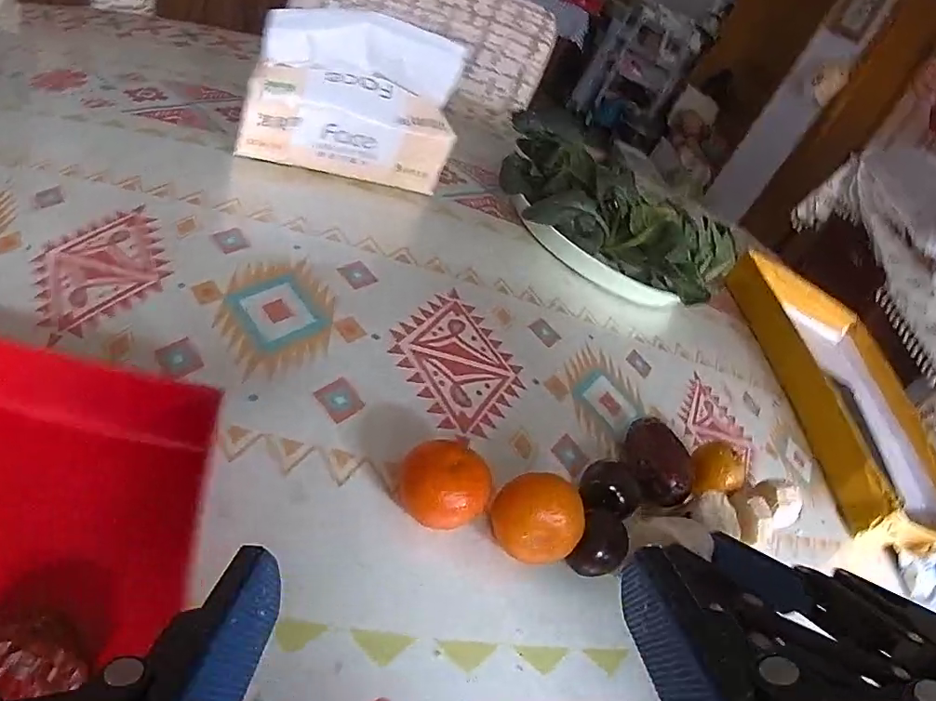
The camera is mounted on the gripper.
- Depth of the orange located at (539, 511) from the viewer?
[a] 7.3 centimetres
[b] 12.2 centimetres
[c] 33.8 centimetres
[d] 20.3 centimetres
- d
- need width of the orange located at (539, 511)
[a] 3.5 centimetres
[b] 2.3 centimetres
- a
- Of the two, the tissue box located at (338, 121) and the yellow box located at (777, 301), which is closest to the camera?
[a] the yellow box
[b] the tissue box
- b
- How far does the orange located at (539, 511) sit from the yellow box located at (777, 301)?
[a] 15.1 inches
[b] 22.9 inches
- a
